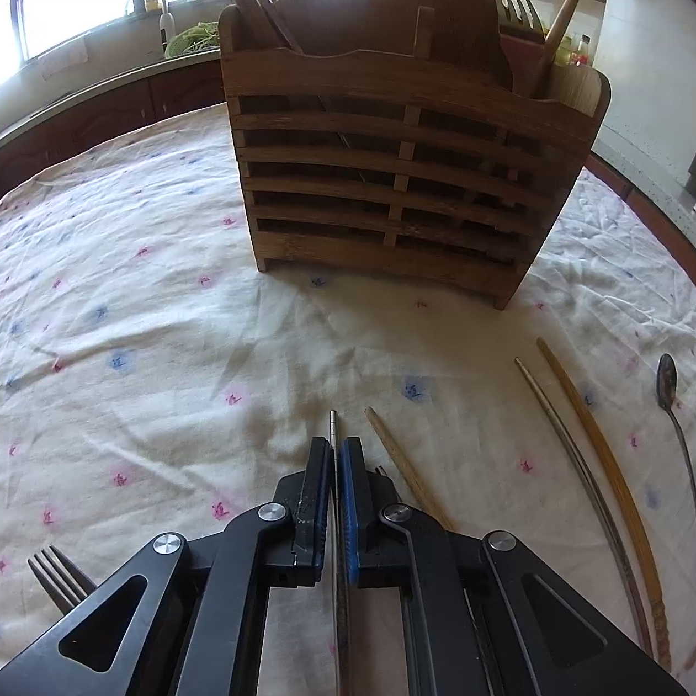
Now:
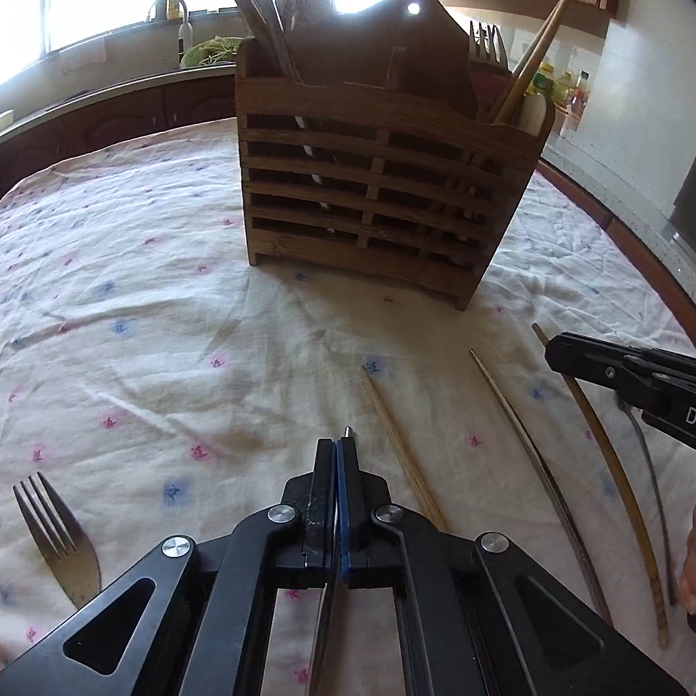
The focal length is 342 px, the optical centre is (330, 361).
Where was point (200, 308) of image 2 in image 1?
[206, 332]
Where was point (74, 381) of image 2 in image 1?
[75, 429]
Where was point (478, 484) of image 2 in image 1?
[529, 515]
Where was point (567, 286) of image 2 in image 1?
[601, 271]
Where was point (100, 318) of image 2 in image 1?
[95, 352]
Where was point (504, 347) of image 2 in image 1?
[550, 351]
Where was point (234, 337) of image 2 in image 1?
[250, 365]
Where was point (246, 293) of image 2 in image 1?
[258, 308]
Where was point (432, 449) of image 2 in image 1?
[482, 482]
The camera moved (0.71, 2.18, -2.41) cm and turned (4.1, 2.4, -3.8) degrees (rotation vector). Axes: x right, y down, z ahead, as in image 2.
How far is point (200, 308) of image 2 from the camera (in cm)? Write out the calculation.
In image 1: (206, 332)
Lens distortion: too large to triangulate
Estimated depth ≈ 17.6 cm
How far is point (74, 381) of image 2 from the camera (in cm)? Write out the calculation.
In image 1: (75, 429)
Lens distortion: too large to triangulate
Estimated depth ≈ 14.0 cm
